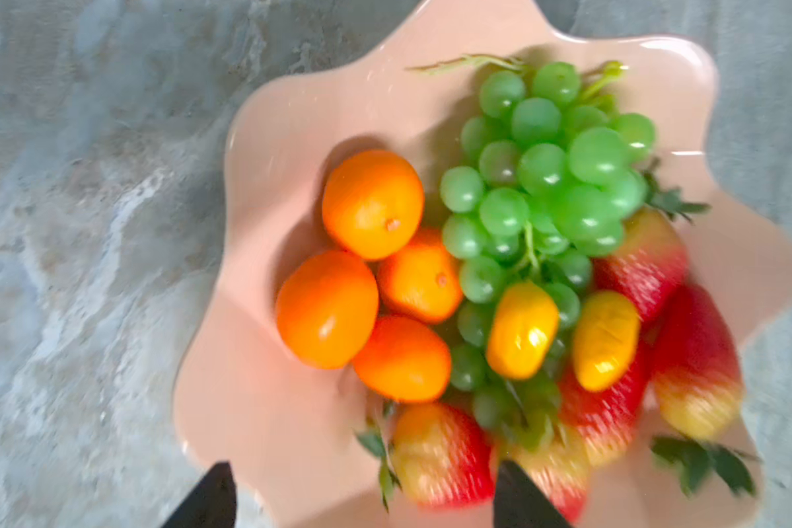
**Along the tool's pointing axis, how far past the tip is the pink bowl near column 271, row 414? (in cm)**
6 cm

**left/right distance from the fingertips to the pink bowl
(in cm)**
left: 4 cm

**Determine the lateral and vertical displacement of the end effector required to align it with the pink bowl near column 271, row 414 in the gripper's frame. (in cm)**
left: 4 cm and down: 5 cm

